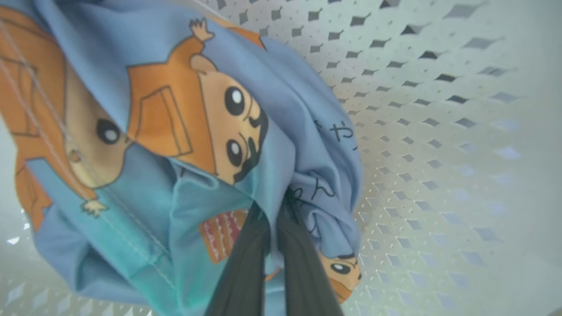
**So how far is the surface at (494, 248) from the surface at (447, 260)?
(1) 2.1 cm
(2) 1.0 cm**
(1) 2.1 cm

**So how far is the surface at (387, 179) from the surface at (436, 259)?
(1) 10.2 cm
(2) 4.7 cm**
(2) 4.7 cm

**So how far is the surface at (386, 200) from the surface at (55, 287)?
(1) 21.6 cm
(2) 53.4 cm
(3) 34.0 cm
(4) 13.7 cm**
(1) 21.6 cm

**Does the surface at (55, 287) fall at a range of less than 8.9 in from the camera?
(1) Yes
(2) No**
(1) Yes

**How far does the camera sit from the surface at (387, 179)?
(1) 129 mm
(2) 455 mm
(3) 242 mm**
(1) 129 mm

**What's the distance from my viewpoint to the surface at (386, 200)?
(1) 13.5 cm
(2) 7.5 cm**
(1) 13.5 cm

